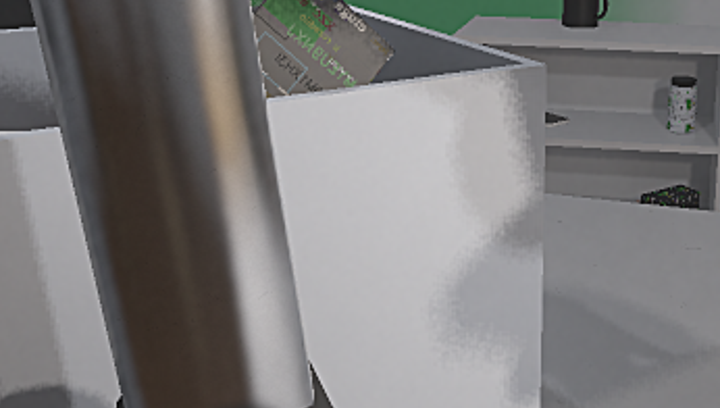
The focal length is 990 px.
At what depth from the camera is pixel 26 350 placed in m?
0.457

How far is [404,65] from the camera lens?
0.667 metres

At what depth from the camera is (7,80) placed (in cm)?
66.6

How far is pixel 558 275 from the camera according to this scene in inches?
31.42

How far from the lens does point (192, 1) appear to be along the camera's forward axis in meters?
0.310

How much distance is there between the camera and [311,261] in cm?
50.6

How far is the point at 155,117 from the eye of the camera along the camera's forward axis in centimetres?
31.7

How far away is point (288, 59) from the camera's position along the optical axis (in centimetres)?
51.5
